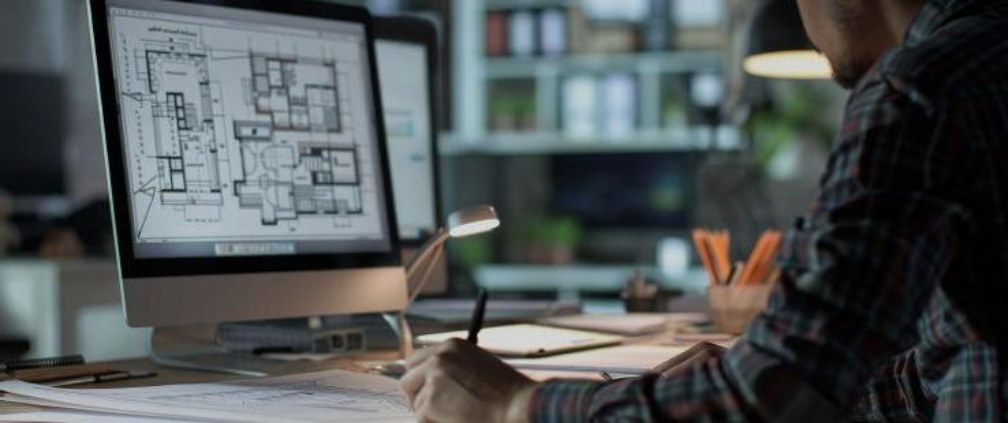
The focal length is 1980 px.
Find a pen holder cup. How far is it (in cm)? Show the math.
Position in the image: (736, 304)
Endpoints: (710, 314), (772, 288)
Size in pixels = √((772 − 710)² + (314 − 288)²) = 67 px
Physical size ≈ 10.2 cm
Depth = focal length × physical size / size in pixels = 1980 × 10.2 / 67 = 301.4 cm
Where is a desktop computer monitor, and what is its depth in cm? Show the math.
Position in the image: (413, 128)
Endpoints: (402, 17), (426, 292)
Size in pixels = √((426 − 402)² + (292 − 17)²) = 276 px
Physical size ≈ 45.4 cm
Depth = focal length × physical size / size in pixels = 1980 × 45.4 / 276 = 325.7 cm
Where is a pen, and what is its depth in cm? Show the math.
Position in the image: (103, 378)
Endpoints: (45, 384), (155, 373)
Size in pixels = √((155 − 45)² + (384 − 373)²) = 111 px
Physical size ≈ 14.2 cm
Depth = focal length × physical size / size in pixels = 1980 × 14.2 / 111 = 253.3 cm
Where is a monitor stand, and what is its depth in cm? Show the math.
Position in the image: (205, 352)
Endpoints: (150, 340), (283, 370)
Size in pixels = √((283 − 150)² + (370 − 340)²) = 136 px
Physical size ≈ 19.1 cm
Depth = focal length × physical size / size in pixels = 1980 × 19.1 / 136 = 278.1 cm
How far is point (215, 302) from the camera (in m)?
2.631
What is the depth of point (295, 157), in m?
2.744
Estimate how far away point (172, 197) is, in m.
2.607
